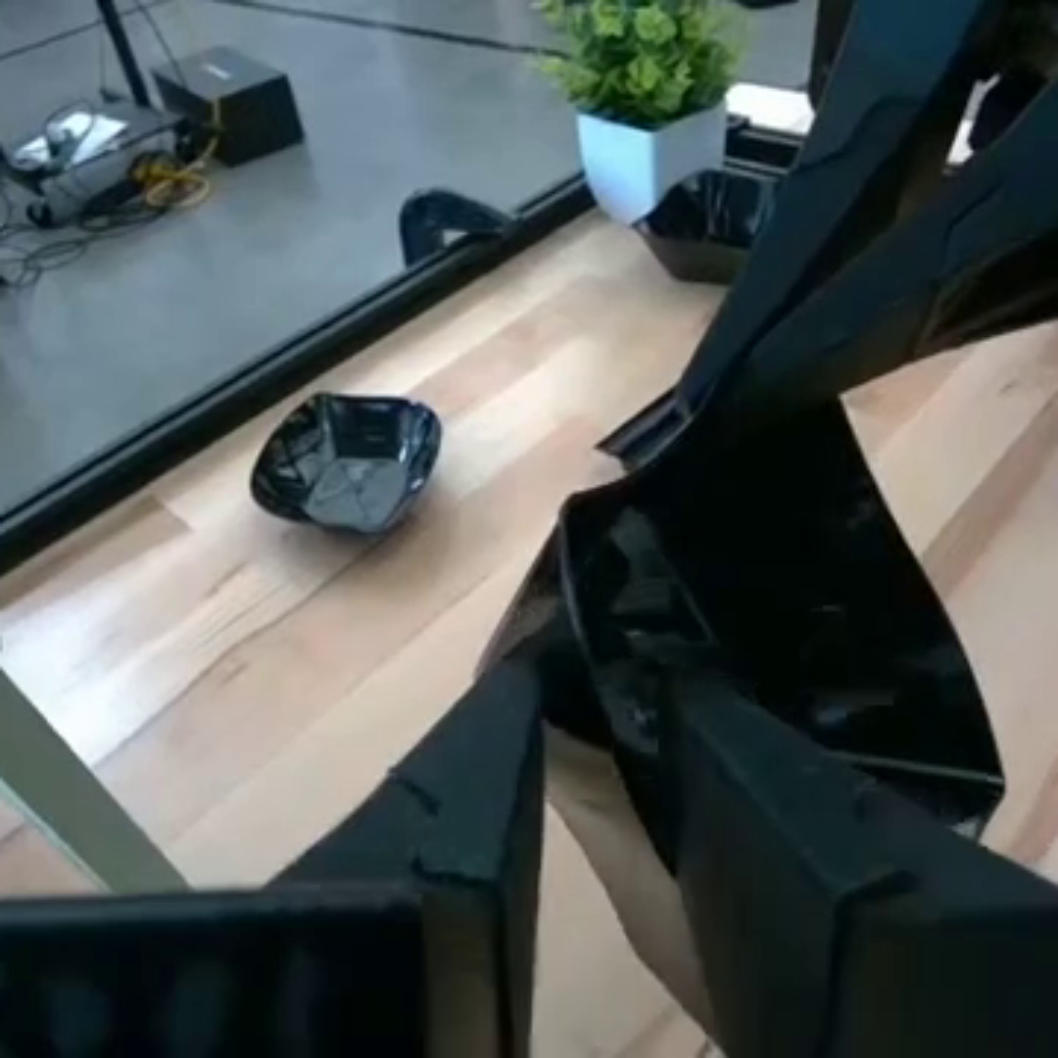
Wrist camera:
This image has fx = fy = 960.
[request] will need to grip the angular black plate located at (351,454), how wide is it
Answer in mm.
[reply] 78 mm
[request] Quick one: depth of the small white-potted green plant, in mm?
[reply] 511 mm
